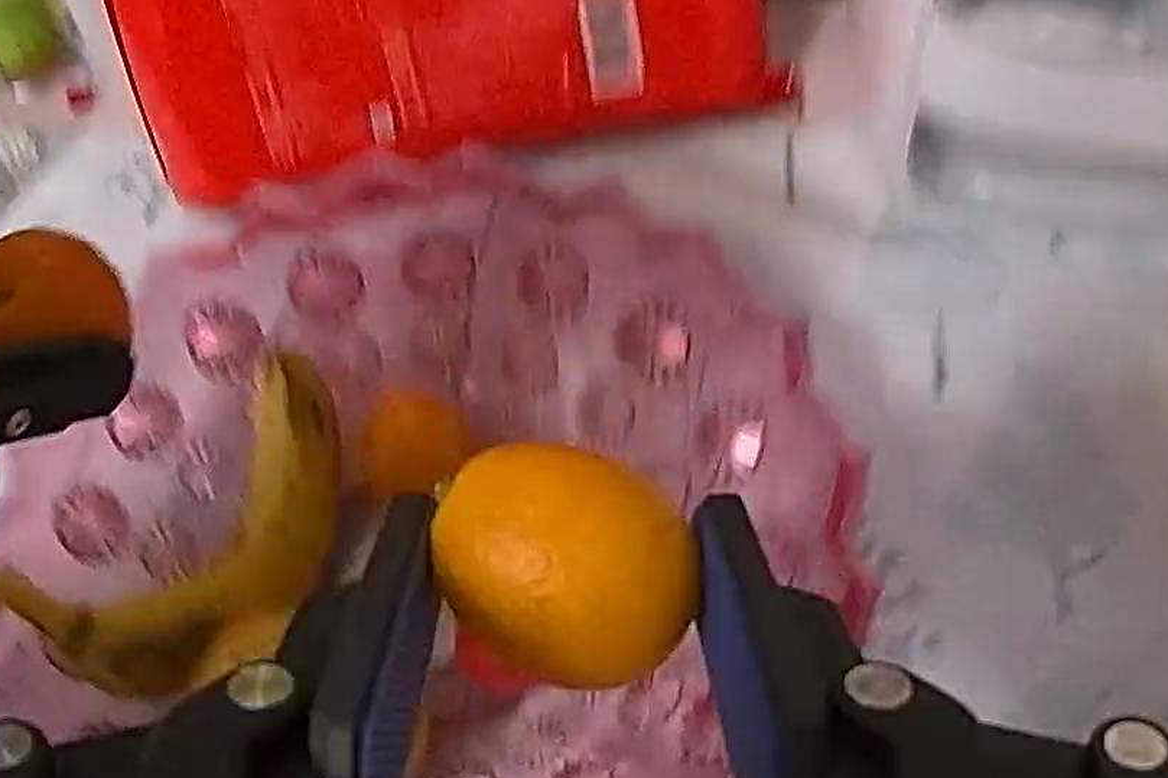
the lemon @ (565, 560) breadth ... 1.4 inches
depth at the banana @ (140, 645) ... 8.8 inches
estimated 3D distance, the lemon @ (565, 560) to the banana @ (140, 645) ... 7.5 inches
